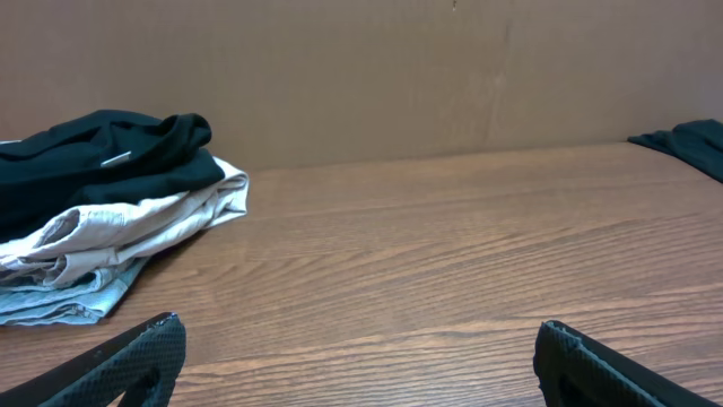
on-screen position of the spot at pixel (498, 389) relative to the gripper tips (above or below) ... below
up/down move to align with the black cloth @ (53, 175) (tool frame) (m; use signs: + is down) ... 0.04
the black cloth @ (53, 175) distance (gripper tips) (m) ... 0.35
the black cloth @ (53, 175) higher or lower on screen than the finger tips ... higher
